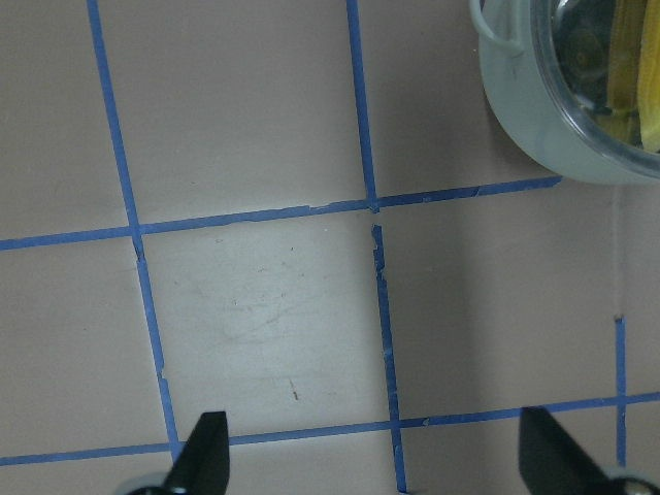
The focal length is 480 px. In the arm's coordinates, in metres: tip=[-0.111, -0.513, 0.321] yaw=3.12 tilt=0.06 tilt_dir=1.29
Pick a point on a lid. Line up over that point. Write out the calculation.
Lid: at (596, 46)
Where the gripper would land: (350, 253)
Error right in the picture ≈ 0.208 m
Error up in the picture ≈ 0.184 m
Picture right, in the arm's axes = (cos(yaw), sin(yaw)) = (cos(3.12), sin(3.12)) = (-1.000, 0.022)
Picture up, in the arm's axes = (-sin(yaw), cos(yaw)) = (-0.022, -1.000)
Move = error right × picture right + error up × picture up = 0.208 × (-1.000, 0.022) + 0.184 × (-0.022, -1.000) = (-0.212, -0.179) m
Goal = tip + move = (-0.111, -0.513) + (-0.212, -0.179) = (-0.323, -0.692) m
Length of the move = √((-0.212)² + (-0.179)²) = 0.277 m
Lined up before moving (within 0.02 m)? 0.277 ≥ 0.02, so no
